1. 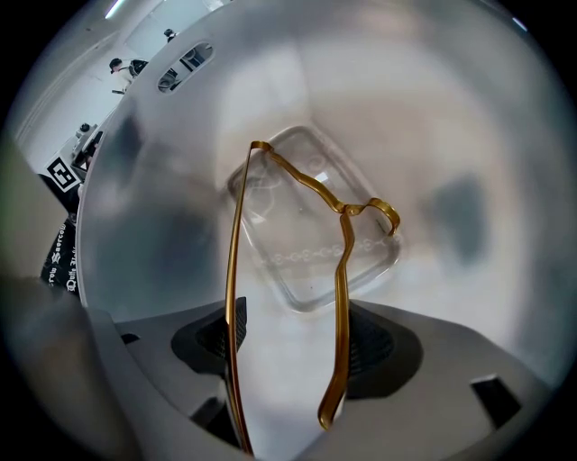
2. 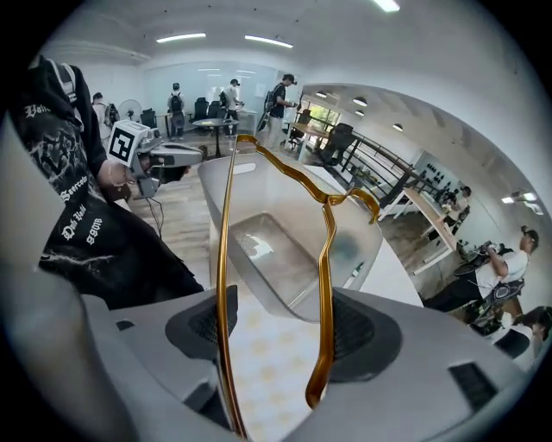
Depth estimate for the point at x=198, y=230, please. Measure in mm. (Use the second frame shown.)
1625 millimeters

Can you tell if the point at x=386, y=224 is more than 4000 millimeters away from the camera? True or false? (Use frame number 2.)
false

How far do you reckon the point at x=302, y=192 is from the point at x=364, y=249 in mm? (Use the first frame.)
123 millimeters

